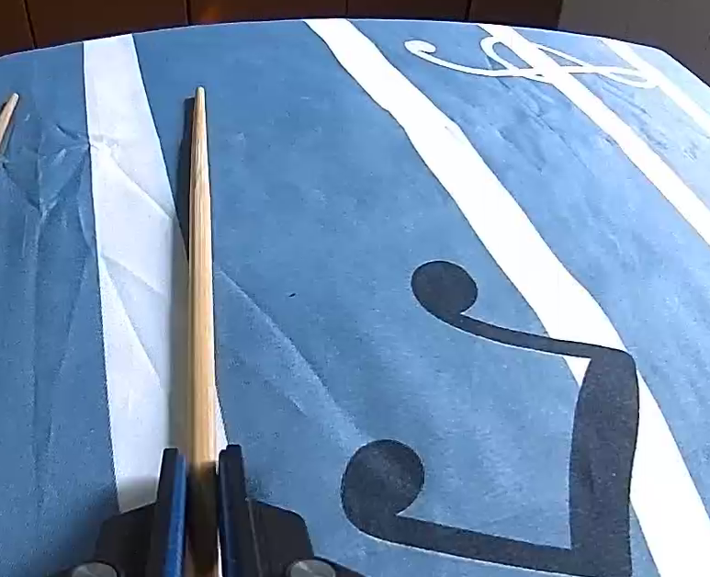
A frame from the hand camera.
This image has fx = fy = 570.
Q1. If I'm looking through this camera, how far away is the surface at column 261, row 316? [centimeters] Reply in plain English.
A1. Along the camera's viewing axis, the surface at column 261, row 316 is 15.9 cm out.

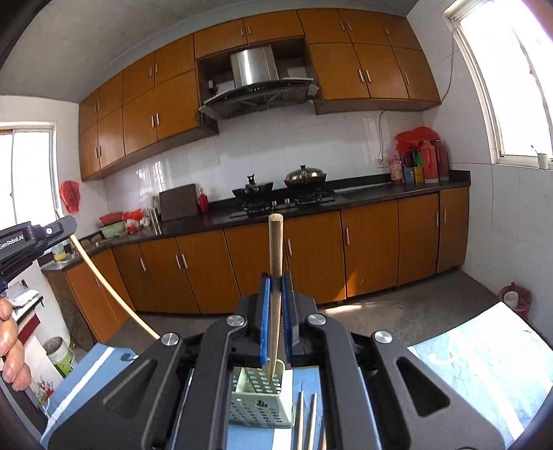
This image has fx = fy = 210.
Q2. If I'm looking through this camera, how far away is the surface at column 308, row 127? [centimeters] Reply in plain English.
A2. Along the camera's viewing axis, the surface at column 308, row 127 is 170.6 cm out.

